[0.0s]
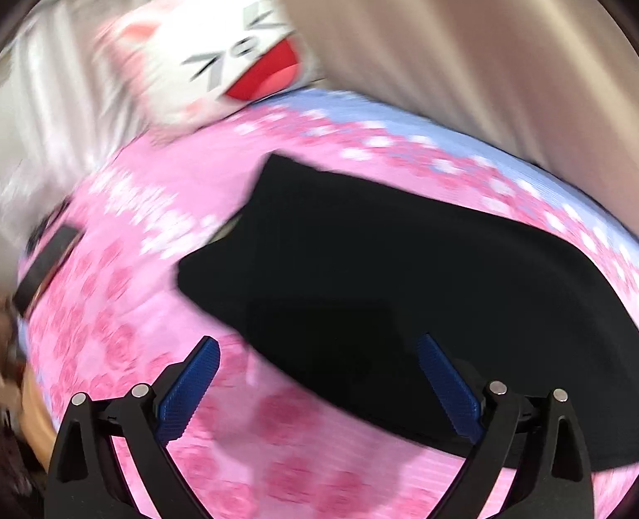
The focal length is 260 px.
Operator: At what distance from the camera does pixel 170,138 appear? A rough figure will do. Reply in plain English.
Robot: Somewhere near 0.39 m.
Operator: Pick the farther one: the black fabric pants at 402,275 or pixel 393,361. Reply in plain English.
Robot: It would be the black fabric pants at 402,275.
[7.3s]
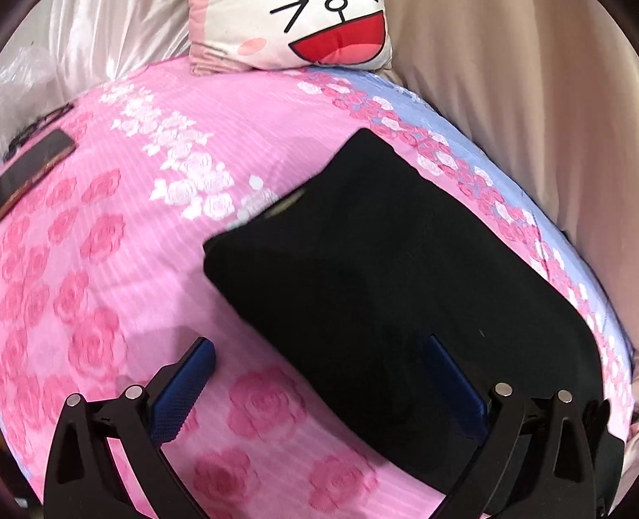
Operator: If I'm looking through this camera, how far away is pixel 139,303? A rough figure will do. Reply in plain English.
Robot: It's 0.11 m away.
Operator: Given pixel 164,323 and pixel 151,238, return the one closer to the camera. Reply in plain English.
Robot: Pixel 164,323 is closer to the camera.
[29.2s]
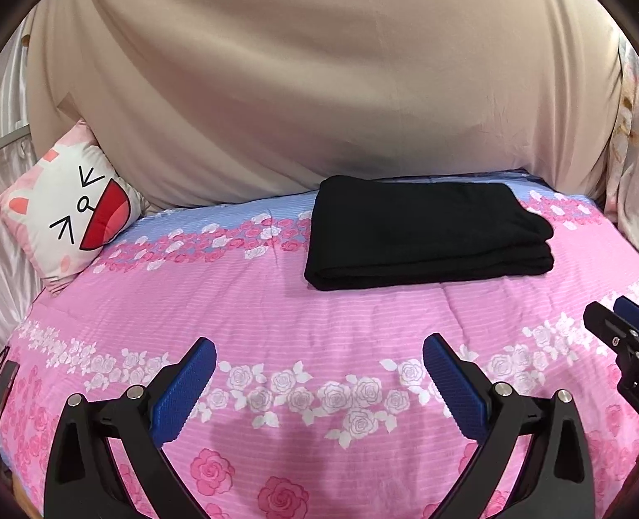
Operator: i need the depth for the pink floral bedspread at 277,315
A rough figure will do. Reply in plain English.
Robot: Approximately 0.26 m.
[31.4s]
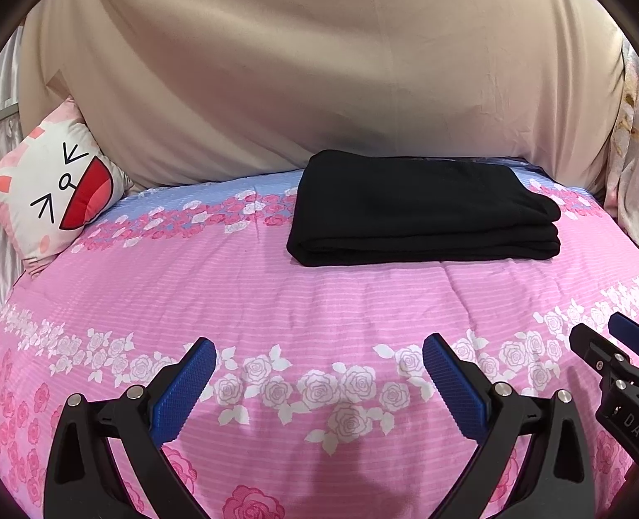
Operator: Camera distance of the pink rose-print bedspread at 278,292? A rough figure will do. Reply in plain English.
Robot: Close to 0.22 m.
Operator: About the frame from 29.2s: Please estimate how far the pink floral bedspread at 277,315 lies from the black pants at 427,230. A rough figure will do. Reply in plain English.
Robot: 0.18 m
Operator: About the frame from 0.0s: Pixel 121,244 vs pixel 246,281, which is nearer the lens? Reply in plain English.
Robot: Pixel 246,281 is nearer.
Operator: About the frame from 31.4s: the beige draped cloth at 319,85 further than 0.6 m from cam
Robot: no
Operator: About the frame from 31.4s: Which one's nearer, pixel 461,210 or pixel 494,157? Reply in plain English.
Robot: That's pixel 461,210.
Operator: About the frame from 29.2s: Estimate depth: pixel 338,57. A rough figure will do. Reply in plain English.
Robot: I'd estimate 0.28 m.
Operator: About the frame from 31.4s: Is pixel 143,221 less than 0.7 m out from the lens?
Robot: yes
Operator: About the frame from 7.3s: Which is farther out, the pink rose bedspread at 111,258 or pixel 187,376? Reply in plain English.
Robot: The pink rose bedspread at 111,258.
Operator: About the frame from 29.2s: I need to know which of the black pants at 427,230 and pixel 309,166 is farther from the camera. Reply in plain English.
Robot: Pixel 309,166.
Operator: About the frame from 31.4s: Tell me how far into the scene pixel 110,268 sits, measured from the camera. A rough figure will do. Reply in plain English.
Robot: Pixel 110,268 sits about 0.29 m away.
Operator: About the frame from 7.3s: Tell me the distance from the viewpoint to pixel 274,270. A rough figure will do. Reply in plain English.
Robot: Looks like 0.13 m.
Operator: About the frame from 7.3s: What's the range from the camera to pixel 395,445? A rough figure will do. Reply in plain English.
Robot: About 0.10 m.
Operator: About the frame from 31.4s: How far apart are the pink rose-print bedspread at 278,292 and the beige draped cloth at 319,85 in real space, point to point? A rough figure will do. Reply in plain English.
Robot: Just about 0.30 m.
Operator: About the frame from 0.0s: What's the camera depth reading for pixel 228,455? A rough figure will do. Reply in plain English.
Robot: That's 0.12 m.
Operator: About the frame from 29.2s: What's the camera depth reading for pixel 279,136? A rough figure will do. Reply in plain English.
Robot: Roughly 0.40 m from the viewpoint.
